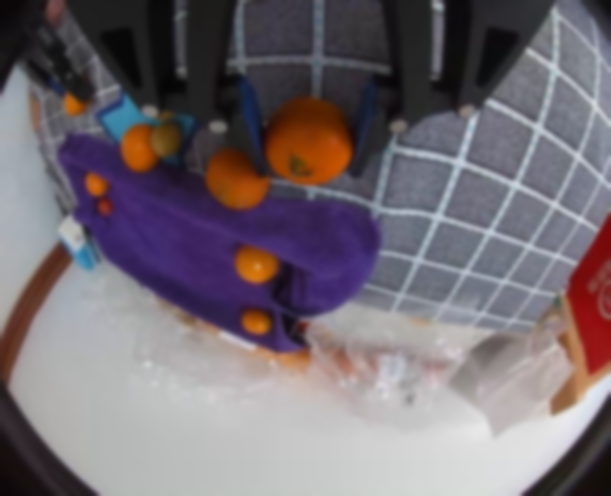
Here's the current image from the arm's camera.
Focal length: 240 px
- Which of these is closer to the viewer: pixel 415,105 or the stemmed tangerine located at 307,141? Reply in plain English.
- Pixel 415,105, I think.
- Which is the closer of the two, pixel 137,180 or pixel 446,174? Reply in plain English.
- It looks like pixel 446,174 is nearer.
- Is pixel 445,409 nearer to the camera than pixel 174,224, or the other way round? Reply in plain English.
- Going with pixel 174,224.
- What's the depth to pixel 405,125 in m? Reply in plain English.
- I'd say 0.074 m.
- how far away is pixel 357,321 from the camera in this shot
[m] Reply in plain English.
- Roughly 0.214 m from the viewpoint.
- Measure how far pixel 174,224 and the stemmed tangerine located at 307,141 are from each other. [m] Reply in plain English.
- About 0.180 m apart.
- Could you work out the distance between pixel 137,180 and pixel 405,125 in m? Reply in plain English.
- The distance is about 0.180 m.
